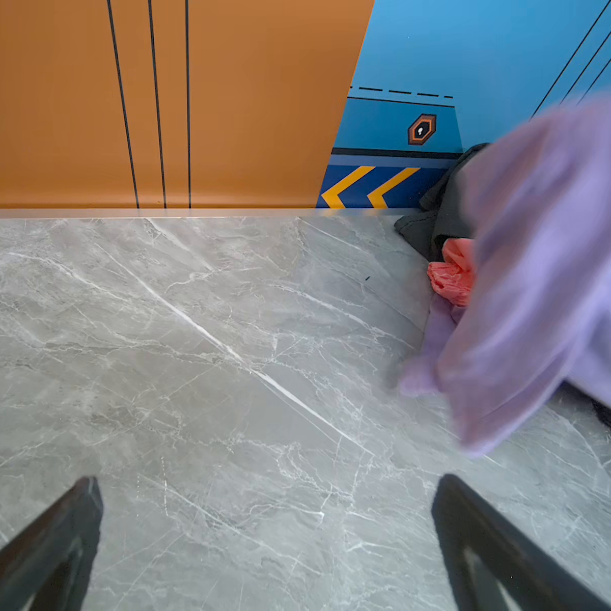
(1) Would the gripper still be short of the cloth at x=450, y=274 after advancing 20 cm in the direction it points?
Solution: Yes
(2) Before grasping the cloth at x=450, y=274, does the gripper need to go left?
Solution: No
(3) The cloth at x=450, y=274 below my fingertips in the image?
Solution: No
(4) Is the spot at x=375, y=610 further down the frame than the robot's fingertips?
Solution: Yes
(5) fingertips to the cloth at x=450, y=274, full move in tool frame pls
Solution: 23.5 cm to the right, 8.1 cm down and 34.1 cm forward
